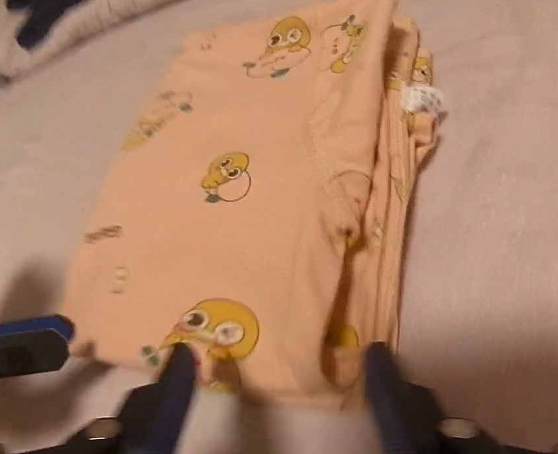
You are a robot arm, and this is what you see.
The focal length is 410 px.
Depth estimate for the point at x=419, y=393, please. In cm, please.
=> roughly 8.0 centimeters
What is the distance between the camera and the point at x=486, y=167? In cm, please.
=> roughly 11.0 centimeters
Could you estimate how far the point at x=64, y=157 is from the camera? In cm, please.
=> roughly 23.5 centimeters
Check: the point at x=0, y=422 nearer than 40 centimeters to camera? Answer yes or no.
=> yes
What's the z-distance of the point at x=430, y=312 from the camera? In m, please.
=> roughly 0.094 meters
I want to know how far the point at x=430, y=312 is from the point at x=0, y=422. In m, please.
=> roughly 0.213 meters
